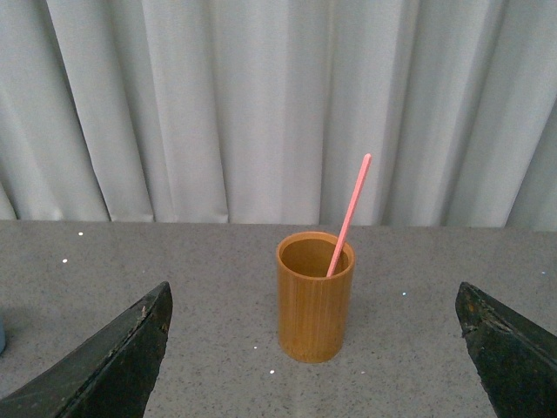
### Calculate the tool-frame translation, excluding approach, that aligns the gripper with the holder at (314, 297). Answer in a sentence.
The in-plane displacement from the gripper axis to the holder at (314, 297) amounts to 2.7 centimetres to the right and 17.5 centimetres down.

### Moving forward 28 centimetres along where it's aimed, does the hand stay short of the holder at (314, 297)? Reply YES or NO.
NO

